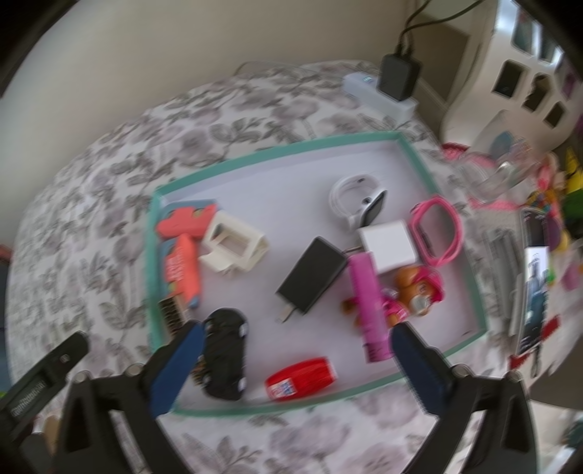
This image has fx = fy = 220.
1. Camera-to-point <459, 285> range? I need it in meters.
about 0.177 m
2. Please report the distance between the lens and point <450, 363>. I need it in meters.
about 0.160 m
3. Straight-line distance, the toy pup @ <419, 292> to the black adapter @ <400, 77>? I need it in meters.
about 0.267 m
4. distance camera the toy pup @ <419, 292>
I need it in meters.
about 0.153 m
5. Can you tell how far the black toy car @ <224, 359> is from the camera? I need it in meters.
about 0.154 m
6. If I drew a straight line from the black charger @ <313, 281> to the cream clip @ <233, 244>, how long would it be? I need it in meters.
about 0.088 m
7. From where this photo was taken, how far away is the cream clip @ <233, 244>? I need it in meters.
about 0.201 m
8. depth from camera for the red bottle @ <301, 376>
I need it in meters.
about 0.153 m
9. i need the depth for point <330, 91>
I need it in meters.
about 0.288 m
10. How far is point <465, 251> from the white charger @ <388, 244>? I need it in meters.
about 0.083 m
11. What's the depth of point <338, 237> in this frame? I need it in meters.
about 0.206 m
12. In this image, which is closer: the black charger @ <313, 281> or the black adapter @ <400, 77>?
the black charger
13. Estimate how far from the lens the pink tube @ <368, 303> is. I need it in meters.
about 0.151 m
